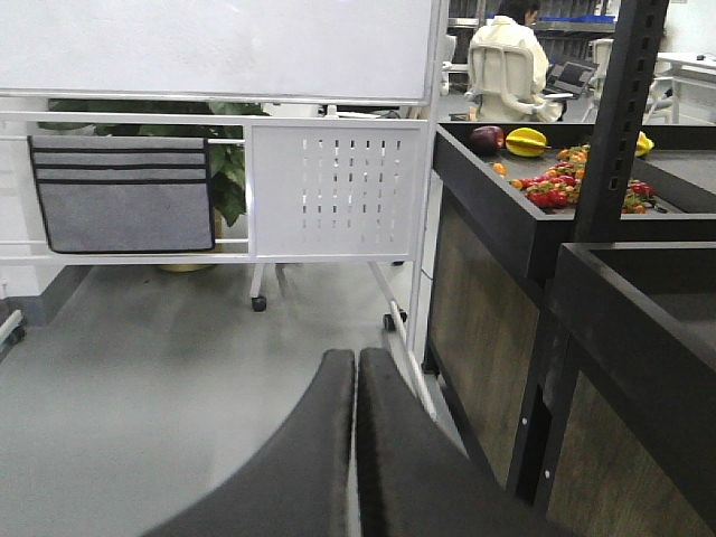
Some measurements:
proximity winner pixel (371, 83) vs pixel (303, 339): Pixel (371, 83).
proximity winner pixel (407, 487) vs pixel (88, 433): Pixel (407, 487).
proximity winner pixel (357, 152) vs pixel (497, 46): Pixel (357, 152).
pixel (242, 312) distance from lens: 2.00 metres.
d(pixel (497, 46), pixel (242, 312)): 1.93 metres.
